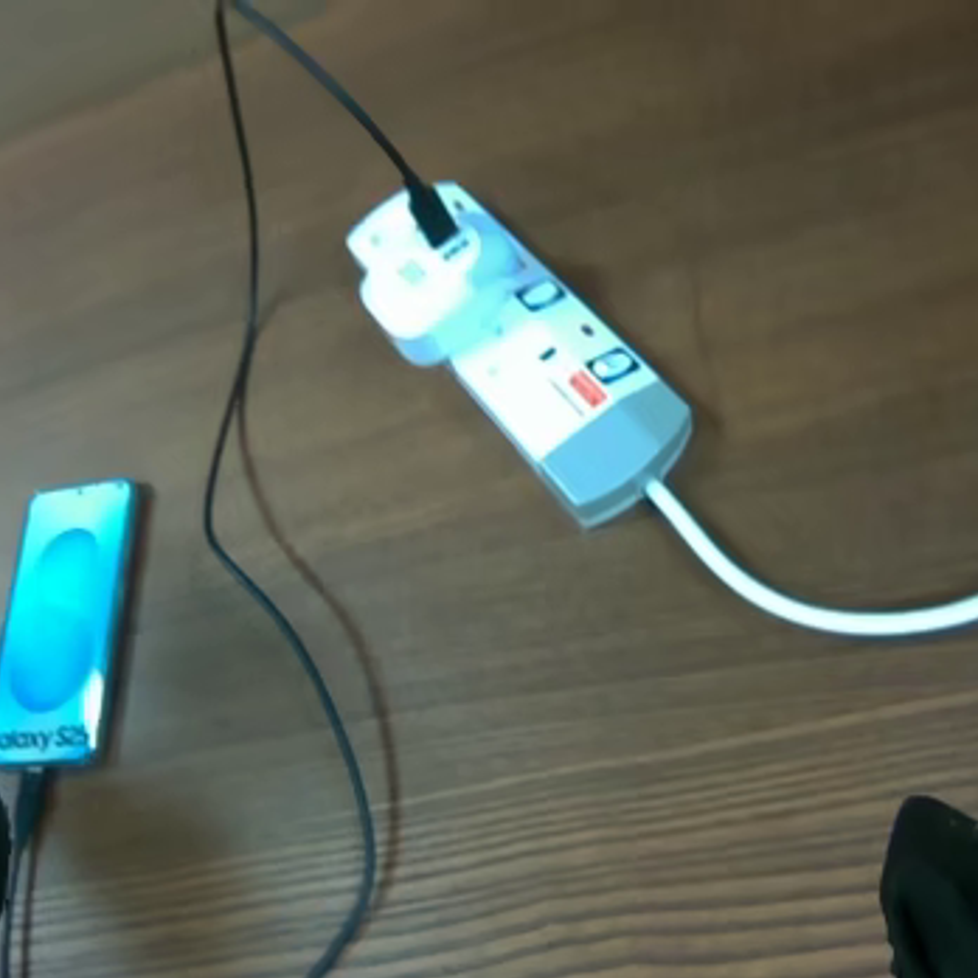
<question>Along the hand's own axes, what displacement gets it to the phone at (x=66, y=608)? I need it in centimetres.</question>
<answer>19.1 centimetres left, 16.4 centimetres down, 31.6 centimetres forward.</answer>
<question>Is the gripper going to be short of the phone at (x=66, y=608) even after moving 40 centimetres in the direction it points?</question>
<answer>No.</answer>
